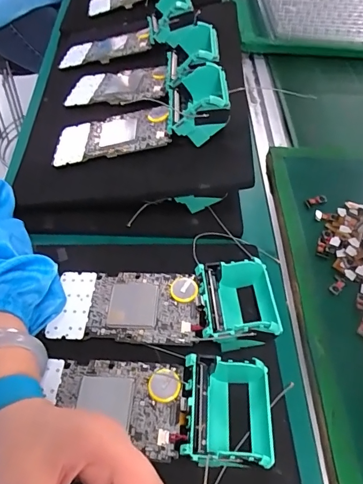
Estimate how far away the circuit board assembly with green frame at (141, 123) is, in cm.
41.2
